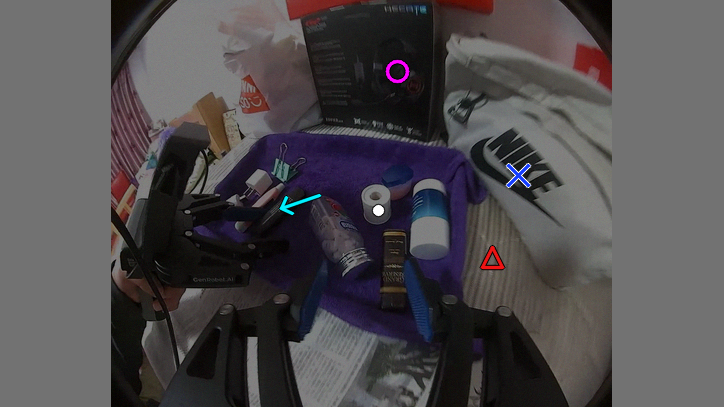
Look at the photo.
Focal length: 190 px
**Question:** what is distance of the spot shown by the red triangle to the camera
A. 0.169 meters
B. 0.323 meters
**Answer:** A

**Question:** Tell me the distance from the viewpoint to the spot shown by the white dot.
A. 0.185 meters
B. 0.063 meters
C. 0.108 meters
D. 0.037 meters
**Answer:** A

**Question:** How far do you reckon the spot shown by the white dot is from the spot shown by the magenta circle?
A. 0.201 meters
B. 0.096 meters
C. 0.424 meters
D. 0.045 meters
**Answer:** A

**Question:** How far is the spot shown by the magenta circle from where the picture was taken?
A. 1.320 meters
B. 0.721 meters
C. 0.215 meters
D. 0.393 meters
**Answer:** C

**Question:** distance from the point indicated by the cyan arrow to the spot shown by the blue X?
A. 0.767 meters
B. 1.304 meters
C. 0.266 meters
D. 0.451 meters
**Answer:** C

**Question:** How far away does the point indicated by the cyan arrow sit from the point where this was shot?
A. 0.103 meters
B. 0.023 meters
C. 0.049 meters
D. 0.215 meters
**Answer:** D

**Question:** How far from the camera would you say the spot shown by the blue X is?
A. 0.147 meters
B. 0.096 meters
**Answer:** A

